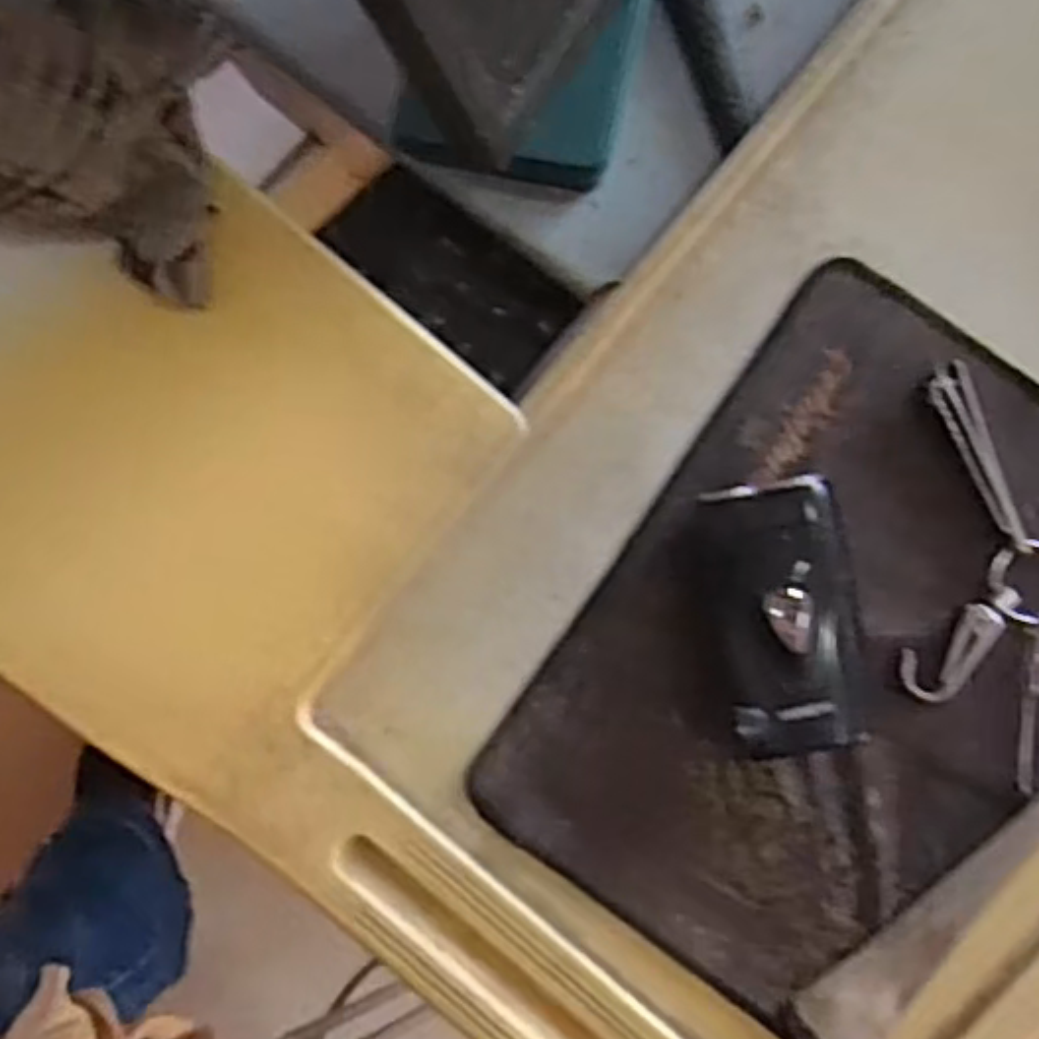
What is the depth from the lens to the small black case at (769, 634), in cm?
38.9
